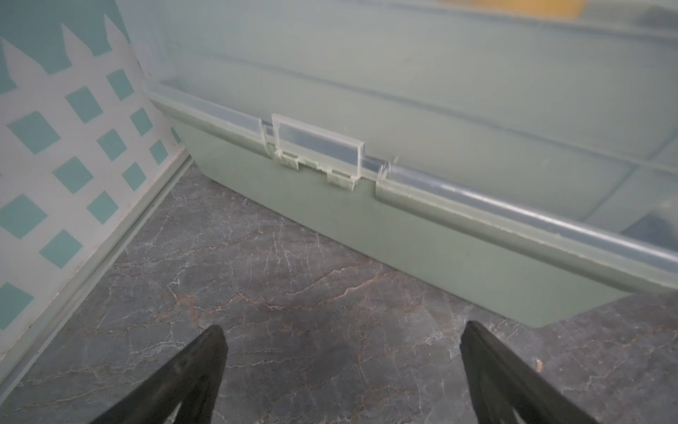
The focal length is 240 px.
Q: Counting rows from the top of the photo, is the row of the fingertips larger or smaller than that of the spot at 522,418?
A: The row number is smaller for the fingertips.
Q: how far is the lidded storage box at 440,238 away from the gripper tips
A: Looks like 10.5 centimeters.
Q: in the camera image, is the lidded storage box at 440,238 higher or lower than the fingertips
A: The lidded storage box at 440,238 is higher in the camera image.
